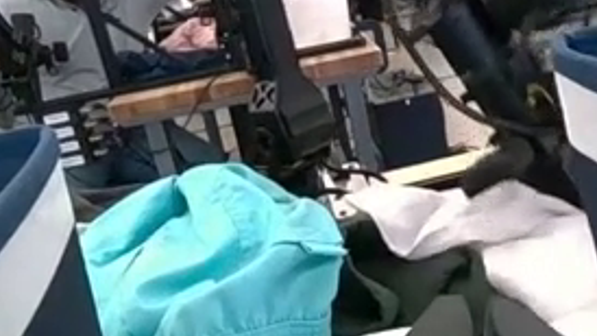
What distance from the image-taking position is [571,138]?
0.24 metres

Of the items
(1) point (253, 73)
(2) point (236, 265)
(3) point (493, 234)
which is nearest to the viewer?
(2) point (236, 265)

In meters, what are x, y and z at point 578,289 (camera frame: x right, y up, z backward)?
(0.197, -0.085, -0.474)

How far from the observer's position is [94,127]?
2.40 meters

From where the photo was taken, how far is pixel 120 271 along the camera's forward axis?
490 millimetres

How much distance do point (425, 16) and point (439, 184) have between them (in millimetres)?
269

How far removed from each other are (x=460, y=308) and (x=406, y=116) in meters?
3.00

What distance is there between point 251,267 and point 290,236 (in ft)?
0.12

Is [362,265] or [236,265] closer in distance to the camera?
[236,265]

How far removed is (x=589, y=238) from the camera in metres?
0.52

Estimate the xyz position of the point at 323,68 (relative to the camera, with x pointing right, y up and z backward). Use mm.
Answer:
(85, 306, -2250)

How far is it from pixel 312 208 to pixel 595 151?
291 mm

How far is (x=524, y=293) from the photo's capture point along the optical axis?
0.50m

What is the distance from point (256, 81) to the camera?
2.493 ft

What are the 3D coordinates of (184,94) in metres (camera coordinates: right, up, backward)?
(-0.331, 0.214, -2.225)

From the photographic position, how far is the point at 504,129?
55.8 cm

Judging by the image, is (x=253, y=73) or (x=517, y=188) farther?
(x=253, y=73)

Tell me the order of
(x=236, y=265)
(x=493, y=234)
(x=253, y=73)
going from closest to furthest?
1. (x=236, y=265)
2. (x=493, y=234)
3. (x=253, y=73)

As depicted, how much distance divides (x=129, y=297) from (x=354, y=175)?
1.358 feet

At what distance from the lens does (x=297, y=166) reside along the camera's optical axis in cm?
77.1

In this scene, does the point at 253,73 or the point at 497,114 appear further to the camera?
the point at 253,73

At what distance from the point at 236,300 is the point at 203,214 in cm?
11.7

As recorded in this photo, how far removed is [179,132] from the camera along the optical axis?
7.561 ft
